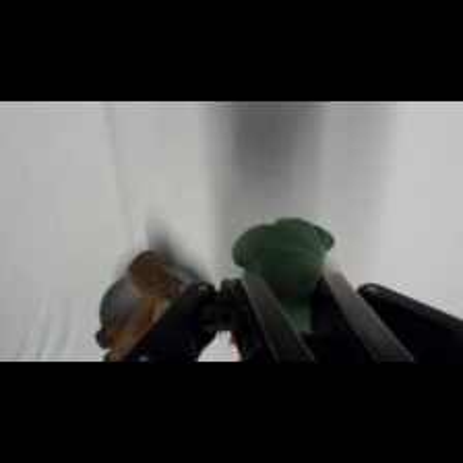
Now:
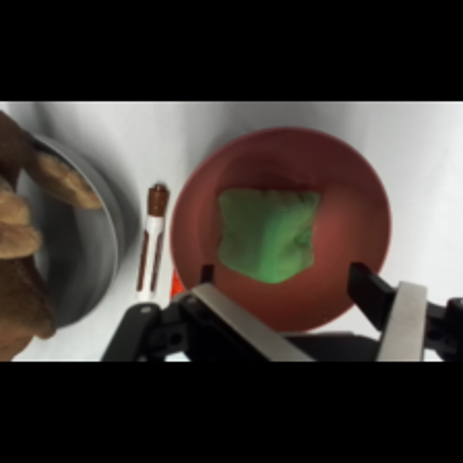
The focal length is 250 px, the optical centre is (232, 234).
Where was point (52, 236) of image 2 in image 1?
hidden
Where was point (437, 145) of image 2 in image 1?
[381, 259]
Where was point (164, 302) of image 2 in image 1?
[224, 343]
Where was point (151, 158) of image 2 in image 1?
[221, 268]
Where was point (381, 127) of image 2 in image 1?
[348, 251]
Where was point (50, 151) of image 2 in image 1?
[181, 281]
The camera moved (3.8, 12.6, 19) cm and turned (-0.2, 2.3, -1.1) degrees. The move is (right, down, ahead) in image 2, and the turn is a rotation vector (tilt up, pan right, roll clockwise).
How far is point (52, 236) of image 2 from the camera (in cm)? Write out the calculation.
Match in image 1: hidden, so can't triangulate
Depth ≈ 25.4 cm
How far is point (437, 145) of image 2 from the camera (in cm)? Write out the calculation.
Match in image 1: (381, 259)
Lens distortion: small
Corrected for the turn = (381, 259) rotated by (0.2, -2.3, 1.1) degrees = (367, 260)
Parallax in y = 260 − 145 = 115 px
Pixels from centre = 260 − 234 = 26 px
Depth = (focal length × move down − pixels from centre × move ahead) ÷ parallax = (250 × 12.6 − 26 × 19) ÷ 115 = (3150 − 494) ÷ 115 = 2656 ÷ 115 = 23.1 cm
